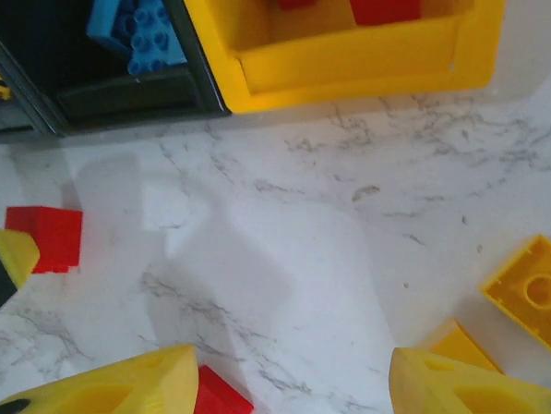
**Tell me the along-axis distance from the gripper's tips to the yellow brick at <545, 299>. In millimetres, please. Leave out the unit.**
45

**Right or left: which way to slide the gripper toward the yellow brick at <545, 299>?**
right

